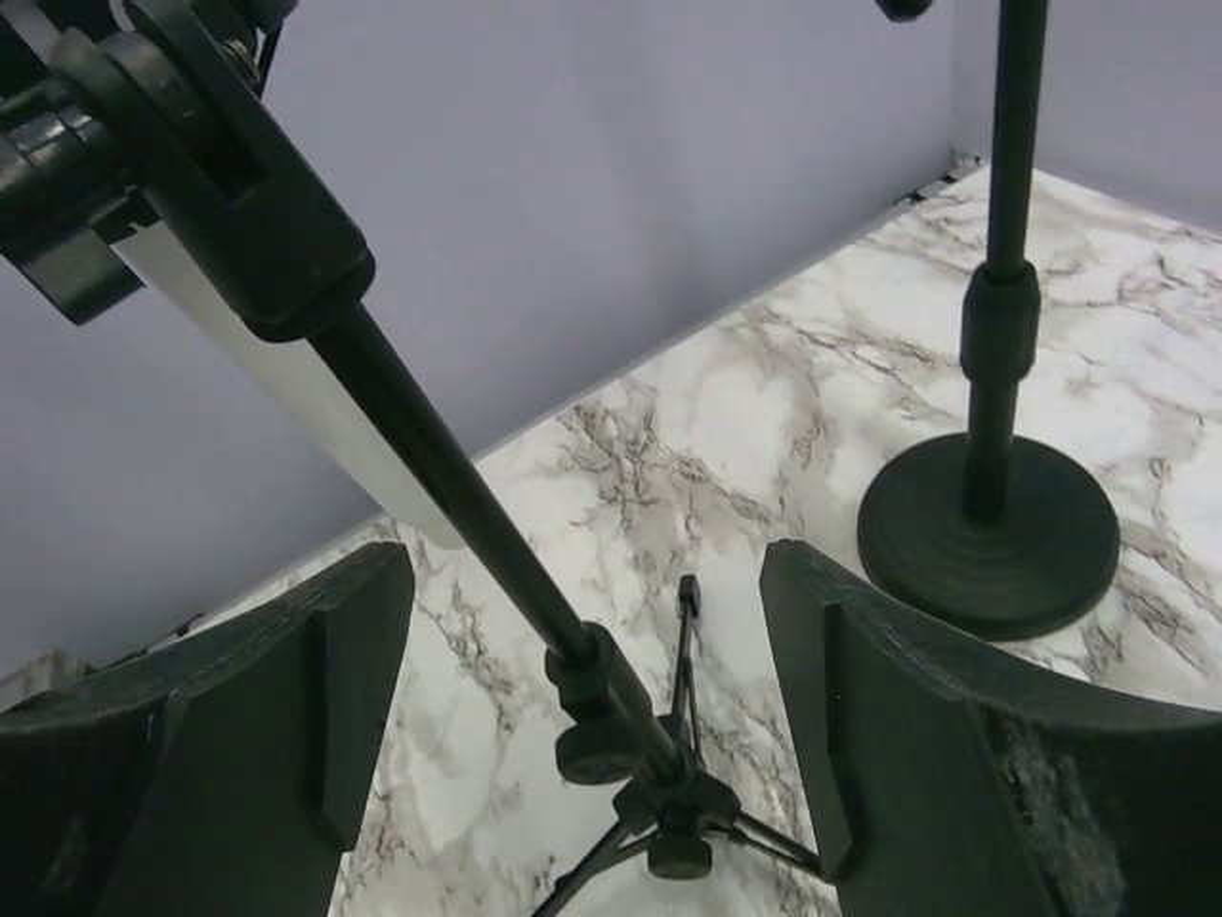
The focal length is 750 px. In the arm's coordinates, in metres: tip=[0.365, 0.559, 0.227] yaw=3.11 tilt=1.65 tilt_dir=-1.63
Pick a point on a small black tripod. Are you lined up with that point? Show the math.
Small black tripod: pixel (694, 807)
Going straight down, the gripper lands at: (723, 827)
Error right in the image ≈ -0.008 m
Error up in the image ≈ 0.005 m
Image right, in the arm's axes = (cos(yaw), sin(yaw)) = (cos(3.11), sin(3.11)) = (-1.000, 0.032)
Image up, in the arm's axes = (-sin(yaw), cos(yaw)) = (-0.032, -1.000)
Move = error right × image right + error up × image up = -0.008 × (-1.000, 0.032) + 0.005 × (-0.032, -1.000) = (0.008, -0.005) m
Goal = tip + move = (0.365, 0.559) + (0.008, -0.005) = (0.373, 0.554) m
Distance to move = √(0.008² + (-0.005)²) = 0.009 m
Lined up (within 0.02 m)? 0.009 < 0.02, so yes
